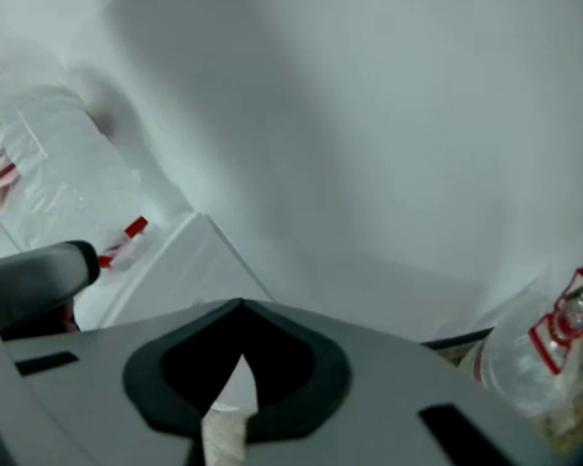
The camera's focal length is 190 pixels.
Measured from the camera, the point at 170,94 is 6.0 inches away.
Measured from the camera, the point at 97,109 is 6.3 inches away.
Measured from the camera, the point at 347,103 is 6.0 inches away.
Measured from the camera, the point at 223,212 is 11.2 inches away.
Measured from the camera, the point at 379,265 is 12.3 inches away.
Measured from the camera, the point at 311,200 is 9.5 inches away.
